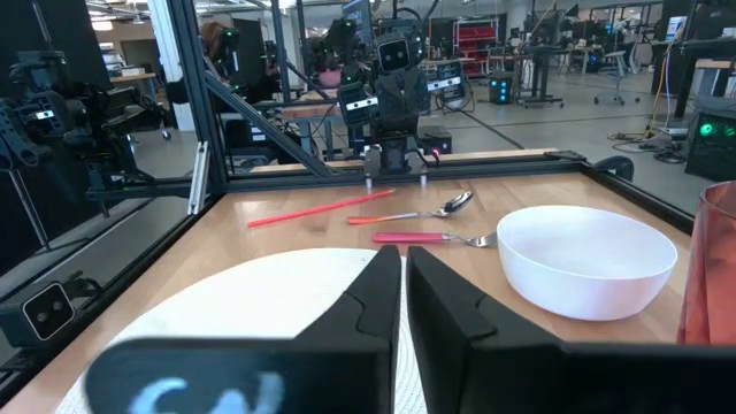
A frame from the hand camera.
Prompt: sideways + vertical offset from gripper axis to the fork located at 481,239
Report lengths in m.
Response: right 0.143 m, down 0.164 m

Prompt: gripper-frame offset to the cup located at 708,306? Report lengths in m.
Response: right 0.189 m, down 0.075 m, forward 0.085 m

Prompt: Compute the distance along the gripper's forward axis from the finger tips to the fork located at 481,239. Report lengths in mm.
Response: 358 mm

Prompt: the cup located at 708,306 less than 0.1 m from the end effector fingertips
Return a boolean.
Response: false

